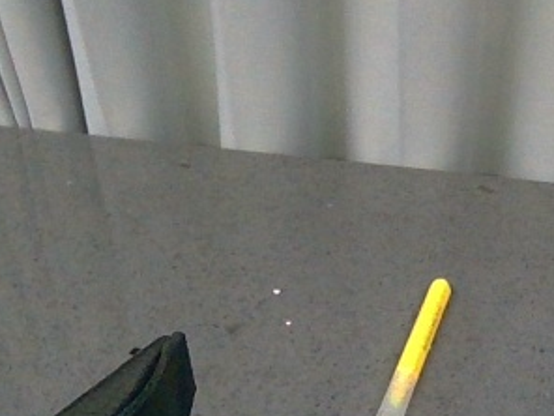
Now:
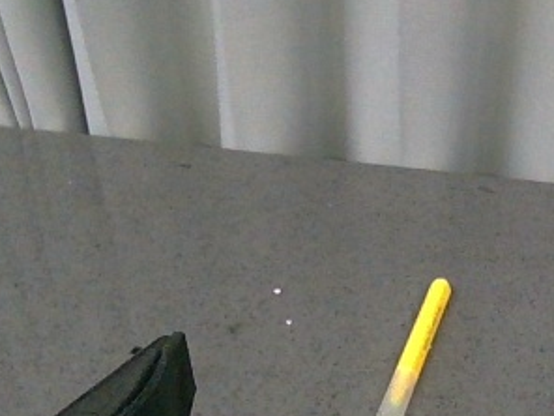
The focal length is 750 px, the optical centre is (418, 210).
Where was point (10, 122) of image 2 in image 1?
[9, 122]
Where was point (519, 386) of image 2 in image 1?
[519, 387]
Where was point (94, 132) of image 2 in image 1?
[93, 131]
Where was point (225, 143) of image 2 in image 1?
[224, 142]
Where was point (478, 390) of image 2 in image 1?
[478, 391]
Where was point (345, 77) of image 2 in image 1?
[344, 77]
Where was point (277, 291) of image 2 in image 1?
[277, 291]
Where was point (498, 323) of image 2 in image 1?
[498, 323]
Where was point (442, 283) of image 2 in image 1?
[442, 284]
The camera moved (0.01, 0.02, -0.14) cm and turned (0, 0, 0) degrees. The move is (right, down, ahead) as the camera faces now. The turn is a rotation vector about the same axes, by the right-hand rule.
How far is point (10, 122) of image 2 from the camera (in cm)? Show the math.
Same point in image 1: (9, 122)
Lens distortion: small
Without the rotation = (9, 122) rotated by (0, 0, 0) degrees = (9, 122)
Shift in x = 9 − 10 = -1 px, too small to triangulate
Depth ≈ 75.4 cm
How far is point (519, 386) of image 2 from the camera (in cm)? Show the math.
Same point in image 1: (519, 387)
Lens distortion: small
Without the rotation = (519, 387) rotated by (0, 0, 0) degrees = (519, 387)
Shift in y = 387 − 386 = 1 px, too small to triangulate
Depth ≈ 47.2 cm
